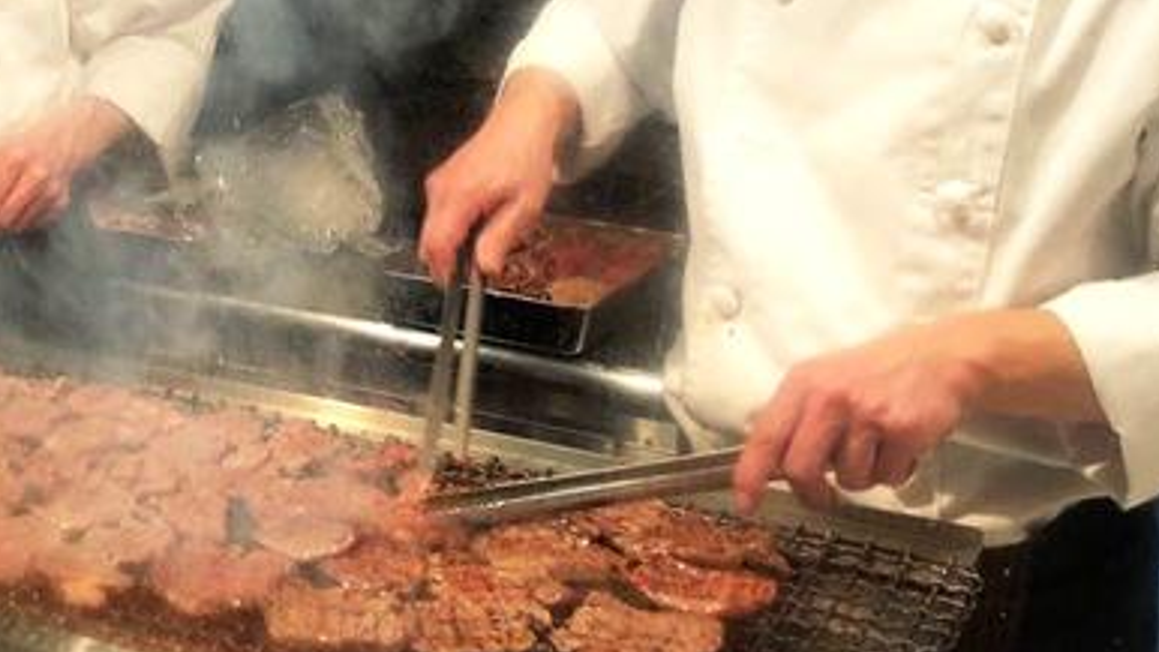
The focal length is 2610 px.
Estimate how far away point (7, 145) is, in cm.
167.7
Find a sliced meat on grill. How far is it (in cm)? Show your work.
Pixel: (686, 536)
Edge pixels: (577, 515), (788, 560)
Span in the image = √((788 − 577)² + (560 − 515)²) = 216 px
Physical span ≈ 12.8 cm
Distance from the camera = focal length × physical span / span in the image = 2610 × 12.8 / 216 = 154.7 cm
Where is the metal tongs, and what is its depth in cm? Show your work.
Pixel: (590, 488)
Edge pixels: (427, 509), (743, 455)
Span in the image = √((743 − 427)² + (509 − 455)²) = 321 px
Physical span ≈ 18.8 cm
Distance from the camera = focal length × physical span / span in the image = 2610 × 18.8 / 321 = 152.9 cm
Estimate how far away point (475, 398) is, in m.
1.575
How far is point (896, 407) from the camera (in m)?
1.368
